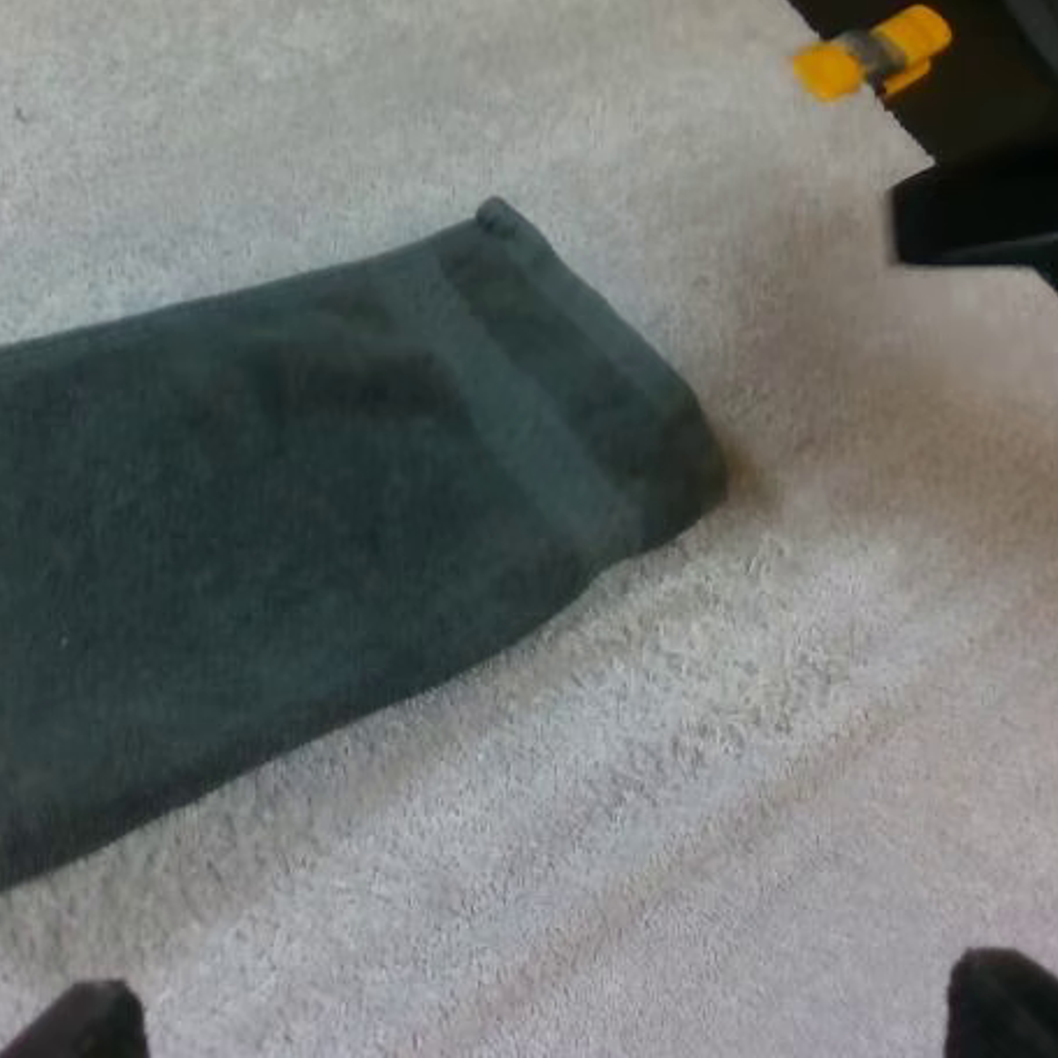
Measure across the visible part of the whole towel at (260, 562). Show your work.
Real span ≈ 13.6 cm
Edge pixels: (142, 315), (338, 725)
Span in pixels = √((338 − 142)² + (725 − 315)²) = 454 px
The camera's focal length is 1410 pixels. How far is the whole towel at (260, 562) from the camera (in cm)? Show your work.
Depth = focal length × real span / span in pixels = 1410 × 13.6 / 454 = 42.2 cm
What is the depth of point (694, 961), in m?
0.400
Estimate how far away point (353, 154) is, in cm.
48.8
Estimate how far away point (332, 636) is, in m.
0.397
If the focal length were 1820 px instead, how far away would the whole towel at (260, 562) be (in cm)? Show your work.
Depth = focal length × real span / span in pixels = 1820 × 13.6 / 454 = 54.5 cm
